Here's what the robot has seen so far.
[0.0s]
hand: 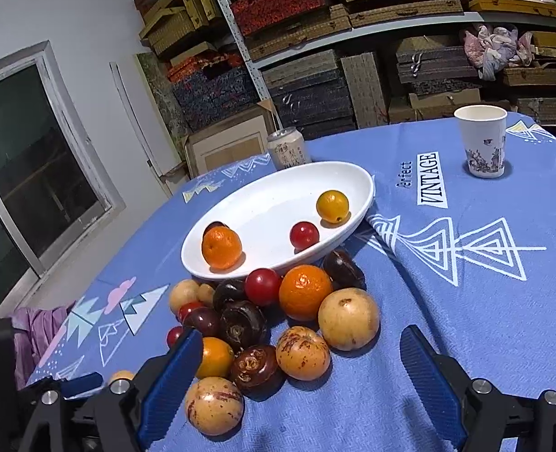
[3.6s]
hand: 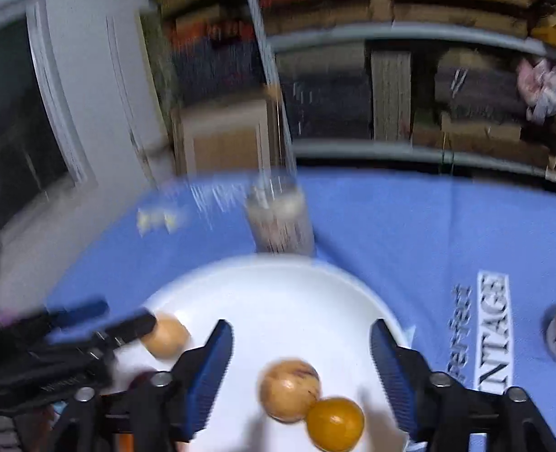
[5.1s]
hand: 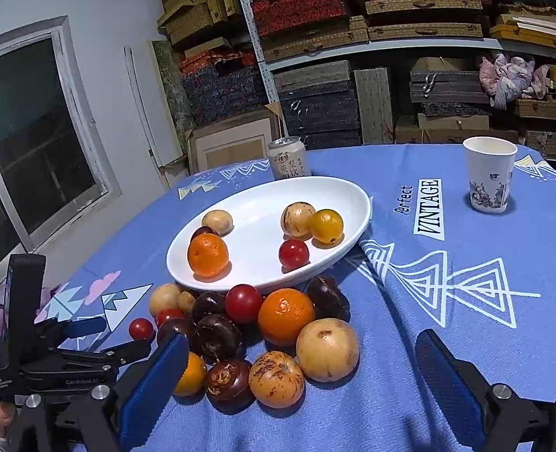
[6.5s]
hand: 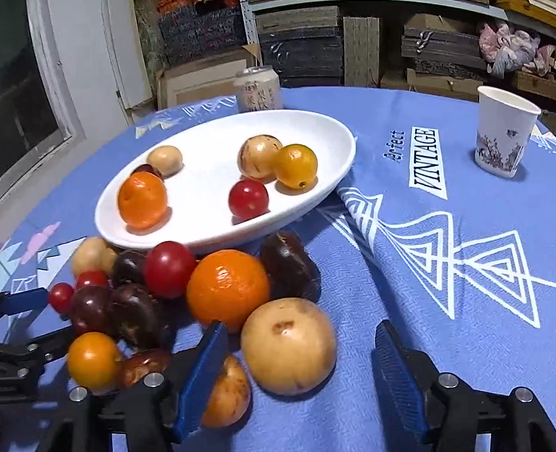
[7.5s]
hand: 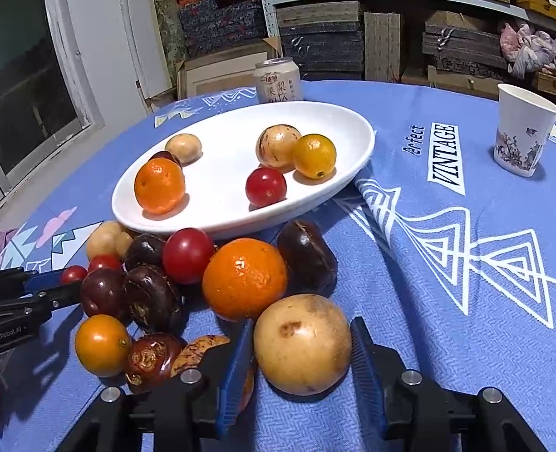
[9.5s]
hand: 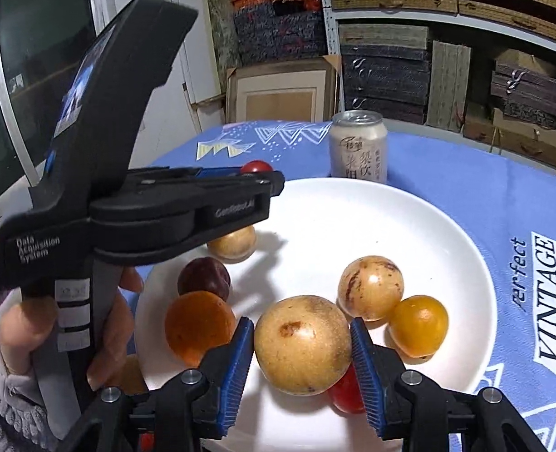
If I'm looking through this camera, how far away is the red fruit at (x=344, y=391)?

11.7 cm.

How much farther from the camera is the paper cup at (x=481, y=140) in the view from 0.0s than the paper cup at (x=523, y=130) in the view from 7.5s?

8.4 cm.

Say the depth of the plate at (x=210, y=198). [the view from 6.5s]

25.2 cm.

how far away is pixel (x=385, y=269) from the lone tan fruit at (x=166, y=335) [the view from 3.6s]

22.0 cm.

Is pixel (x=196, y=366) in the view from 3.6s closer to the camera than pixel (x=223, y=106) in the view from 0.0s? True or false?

True.

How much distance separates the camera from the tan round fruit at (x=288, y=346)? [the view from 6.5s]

10.5 cm.

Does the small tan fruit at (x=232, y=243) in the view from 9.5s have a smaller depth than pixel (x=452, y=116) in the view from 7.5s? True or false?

True.

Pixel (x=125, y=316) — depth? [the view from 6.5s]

13.4 cm.

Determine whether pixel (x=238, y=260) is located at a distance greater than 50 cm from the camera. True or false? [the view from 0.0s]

False.

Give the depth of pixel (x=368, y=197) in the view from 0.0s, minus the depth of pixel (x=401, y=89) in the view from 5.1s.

-89.0 cm.

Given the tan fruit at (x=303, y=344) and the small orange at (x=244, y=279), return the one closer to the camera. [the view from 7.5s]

The tan fruit.

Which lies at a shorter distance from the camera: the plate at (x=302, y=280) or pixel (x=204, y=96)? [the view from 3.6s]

The plate at (x=302, y=280).

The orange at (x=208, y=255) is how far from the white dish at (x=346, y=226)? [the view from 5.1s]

15.9 cm.

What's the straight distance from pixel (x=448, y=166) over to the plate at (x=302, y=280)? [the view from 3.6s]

104.9 cm.

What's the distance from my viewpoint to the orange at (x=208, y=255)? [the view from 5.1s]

28.9 cm.

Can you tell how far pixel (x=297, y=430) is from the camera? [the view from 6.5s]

10.2 cm.

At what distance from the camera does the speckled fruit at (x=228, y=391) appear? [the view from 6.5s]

9.9 cm.

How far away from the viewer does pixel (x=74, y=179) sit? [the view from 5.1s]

118.3 cm.

